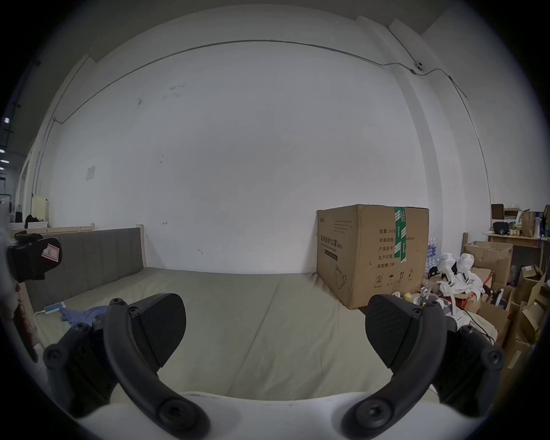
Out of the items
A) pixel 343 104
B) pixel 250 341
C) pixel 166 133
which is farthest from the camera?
pixel 343 104

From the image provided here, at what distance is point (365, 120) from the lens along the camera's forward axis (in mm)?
1270

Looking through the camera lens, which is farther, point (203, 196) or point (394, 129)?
point (394, 129)

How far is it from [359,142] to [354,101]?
523mm

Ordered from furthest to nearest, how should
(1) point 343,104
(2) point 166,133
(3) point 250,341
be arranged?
(1) point 343,104, (2) point 166,133, (3) point 250,341

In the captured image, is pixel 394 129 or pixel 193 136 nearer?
pixel 193 136

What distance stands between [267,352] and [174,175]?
4.507 feet

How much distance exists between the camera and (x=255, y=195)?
1216 mm

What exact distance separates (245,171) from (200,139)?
0.509 m

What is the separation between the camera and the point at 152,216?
115.9 centimetres

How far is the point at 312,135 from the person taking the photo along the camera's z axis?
1.238 metres

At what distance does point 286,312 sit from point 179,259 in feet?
3.258

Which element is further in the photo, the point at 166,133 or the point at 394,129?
the point at 394,129

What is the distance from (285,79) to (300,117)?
520mm

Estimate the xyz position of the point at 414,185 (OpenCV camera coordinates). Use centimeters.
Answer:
(151.9, -38.6, 132.2)

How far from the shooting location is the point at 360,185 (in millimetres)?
1269

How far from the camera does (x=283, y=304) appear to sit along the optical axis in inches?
28.70

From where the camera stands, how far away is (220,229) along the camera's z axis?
1.201m

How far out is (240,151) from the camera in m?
1.204

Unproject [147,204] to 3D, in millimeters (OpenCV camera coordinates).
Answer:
(-1133, -138, 1153)

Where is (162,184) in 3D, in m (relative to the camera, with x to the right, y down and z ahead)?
(-0.960, -0.306, 1.163)

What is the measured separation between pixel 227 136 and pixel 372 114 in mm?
1491

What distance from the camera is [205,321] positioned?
1.779ft
